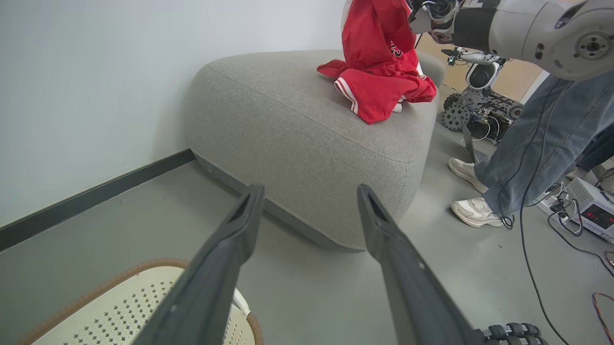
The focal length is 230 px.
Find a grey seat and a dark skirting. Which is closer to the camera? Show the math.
Grey seat: pixel (288, 120), depth: about 44.7 cm
Dark skirting: pixel (96, 196), depth: about 50.1 cm
Comparison: 44.7 < 50.1
Closer: grey seat
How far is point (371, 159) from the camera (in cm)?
41.9
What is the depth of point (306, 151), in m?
0.444
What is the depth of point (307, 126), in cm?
43.9
